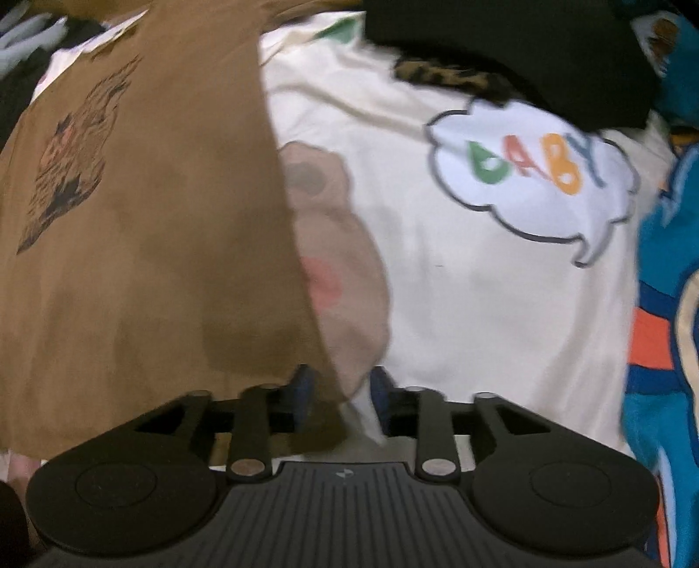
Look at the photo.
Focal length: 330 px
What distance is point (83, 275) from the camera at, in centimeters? 21.9 cm
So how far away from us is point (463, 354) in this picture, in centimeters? 17.3 cm
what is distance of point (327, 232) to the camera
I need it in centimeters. 19.7 cm
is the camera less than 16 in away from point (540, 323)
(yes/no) yes
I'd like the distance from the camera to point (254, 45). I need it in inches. 9.7 in
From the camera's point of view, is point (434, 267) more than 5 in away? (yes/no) yes
